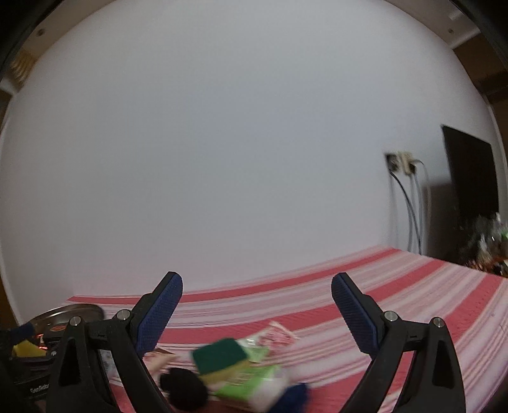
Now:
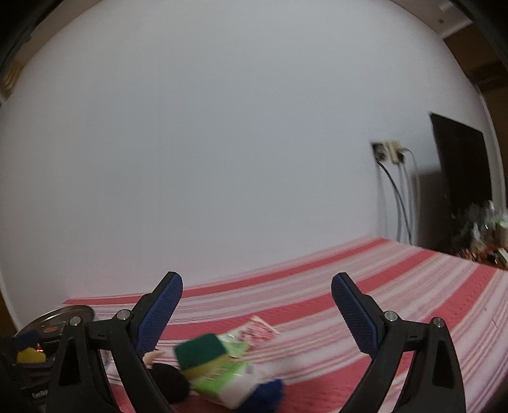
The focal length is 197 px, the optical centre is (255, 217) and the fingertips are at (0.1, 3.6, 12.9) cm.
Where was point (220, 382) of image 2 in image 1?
[248, 387]
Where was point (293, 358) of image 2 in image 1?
[315, 362]
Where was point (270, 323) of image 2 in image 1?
[289, 329]
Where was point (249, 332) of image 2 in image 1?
[269, 337]
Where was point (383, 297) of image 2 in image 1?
[395, 305]
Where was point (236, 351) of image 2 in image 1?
[256, 356]
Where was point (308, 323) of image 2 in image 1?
[326, 329]
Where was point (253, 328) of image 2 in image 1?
[272, 333]
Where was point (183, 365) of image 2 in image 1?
[202, 370]
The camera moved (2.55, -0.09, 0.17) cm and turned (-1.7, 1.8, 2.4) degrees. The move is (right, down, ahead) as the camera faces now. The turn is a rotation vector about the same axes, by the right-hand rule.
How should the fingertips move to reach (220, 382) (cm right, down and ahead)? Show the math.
In image 1: (248, 387)
Lens distortion: too large to triangulate
Estimated depth ≈ 13.0 cm
Right of the camera ≈ -3.2 cm
Down from the camera ≈ 15.0 cm
From the fingertips = (right, down, depth) - fingertips = (-3.2, 15.0, 13.0) - (0.1, 3.6, 12.9) = (-3.3, 11.4, 0.1) cm
If I closed now, would that point be between the fingertips? no
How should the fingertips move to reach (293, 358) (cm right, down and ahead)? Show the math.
In image 1: (315, 362)
Lens distortion: too large to triangulate
Estimated depth ≈ 17.9 cm
Right of the camera ≈ 4.3 cm
Down from the camera ≈ 16.1 cm
From the fingertips = (right, down, depth) - fingertips = (4.3, 16.1, 17.9) - (0.1, 3.6, 12.9) = (4.2, 12.5, 5.0) cm
If I closed now, would that point be between the fingertips? no
